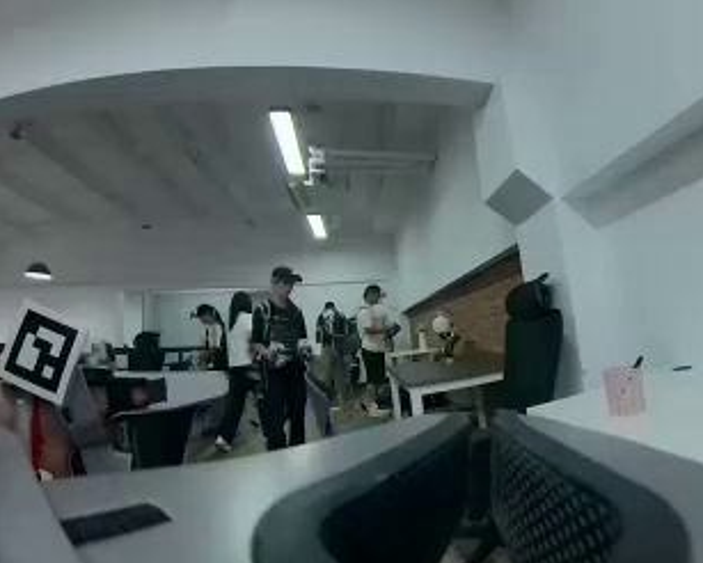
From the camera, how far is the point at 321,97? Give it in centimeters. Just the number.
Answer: 166.0
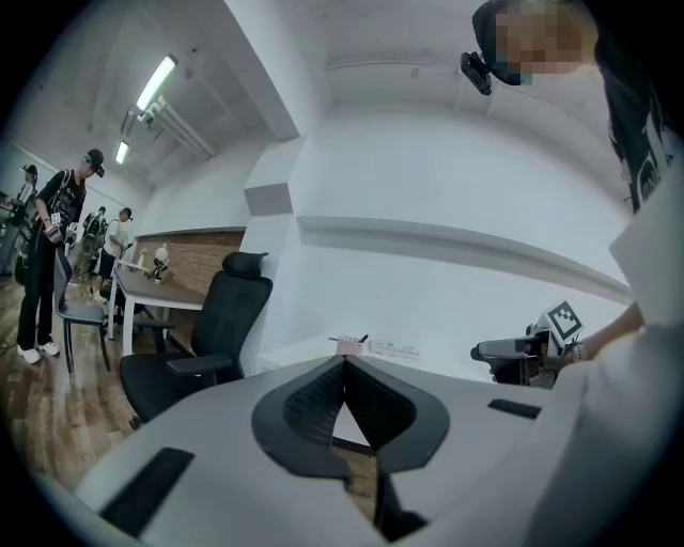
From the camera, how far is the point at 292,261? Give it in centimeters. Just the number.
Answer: 106.8
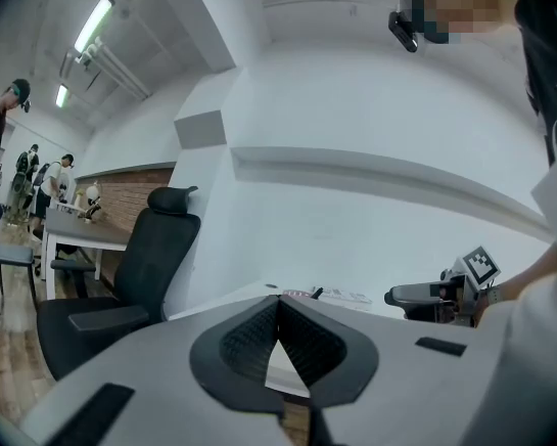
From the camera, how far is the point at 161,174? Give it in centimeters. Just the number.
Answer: 121.7
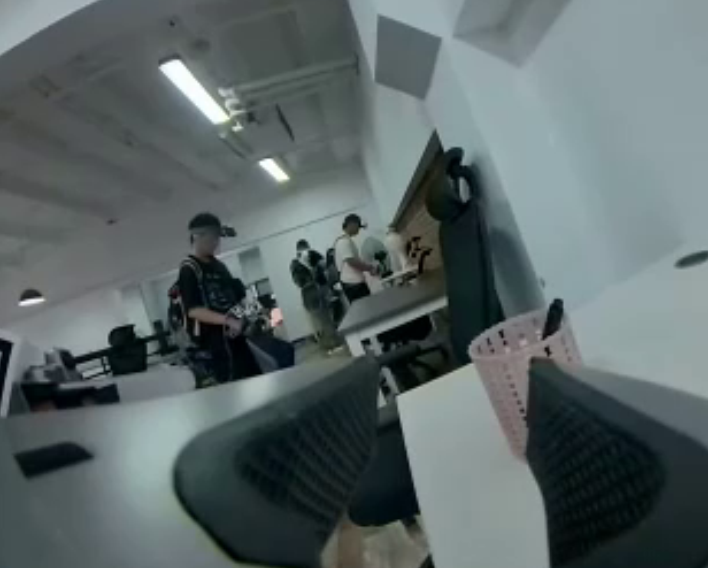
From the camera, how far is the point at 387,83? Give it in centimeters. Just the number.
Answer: 117.8
